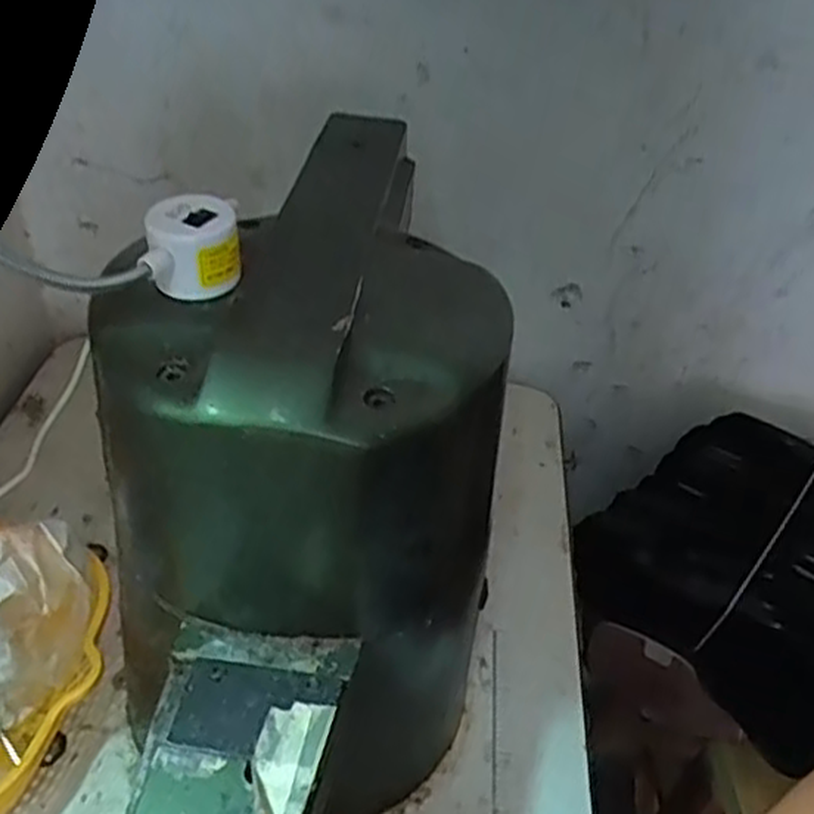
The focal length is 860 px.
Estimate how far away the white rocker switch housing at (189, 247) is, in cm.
37.7
